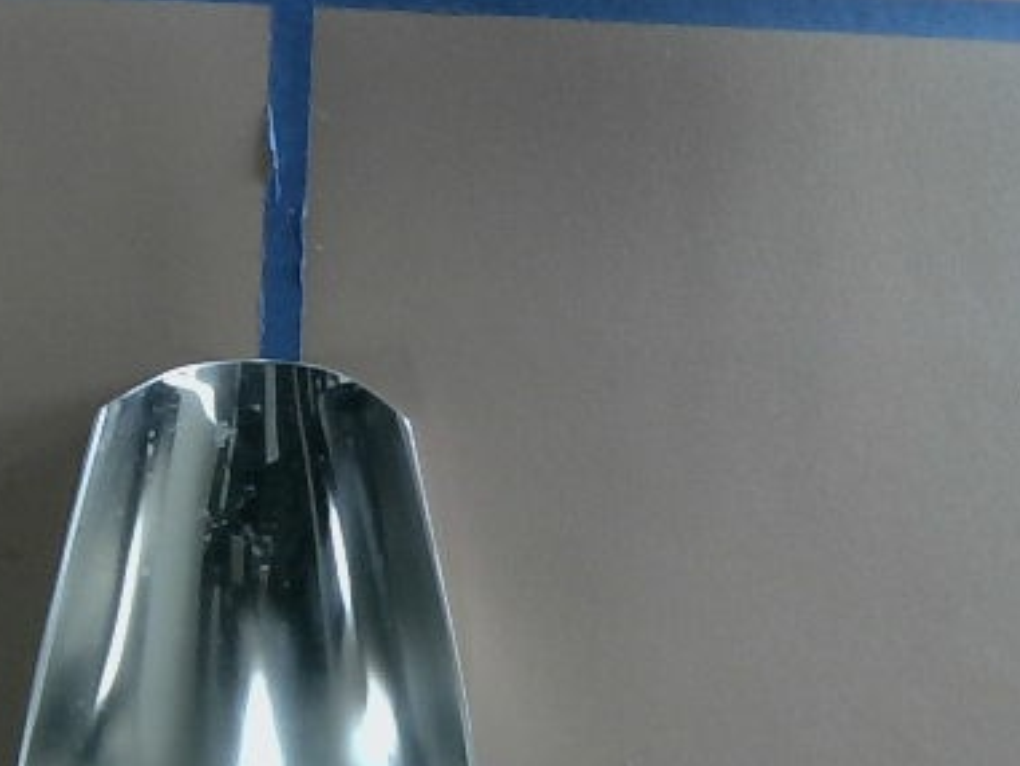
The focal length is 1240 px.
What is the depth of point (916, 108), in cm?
30.5
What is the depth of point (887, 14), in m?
0.303
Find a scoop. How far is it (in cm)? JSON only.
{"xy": [247, 719], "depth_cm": 27.5}
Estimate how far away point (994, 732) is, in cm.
31.3
